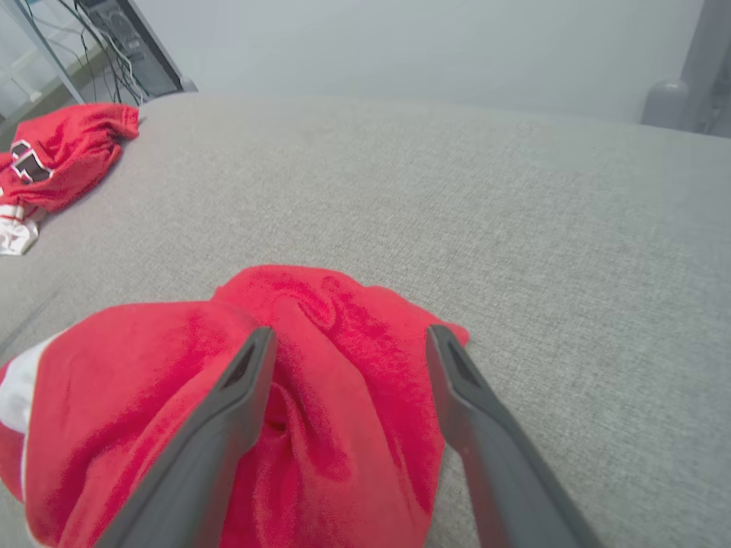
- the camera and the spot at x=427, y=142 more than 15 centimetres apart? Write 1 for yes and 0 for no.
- 1
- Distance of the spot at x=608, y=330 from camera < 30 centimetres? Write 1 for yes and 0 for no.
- 1
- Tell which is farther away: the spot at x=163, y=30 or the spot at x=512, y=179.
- the spot at x=163, y=30
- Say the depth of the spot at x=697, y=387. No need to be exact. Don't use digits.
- thirteen centimetres
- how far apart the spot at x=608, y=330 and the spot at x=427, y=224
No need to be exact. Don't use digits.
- ten centimetres
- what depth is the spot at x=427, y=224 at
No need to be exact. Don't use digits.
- twenty-one centimetres
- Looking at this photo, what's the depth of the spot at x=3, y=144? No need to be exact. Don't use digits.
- one hundred eighty-eight centimetres
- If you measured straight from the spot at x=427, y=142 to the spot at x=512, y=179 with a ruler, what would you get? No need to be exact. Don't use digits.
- seven centimetres
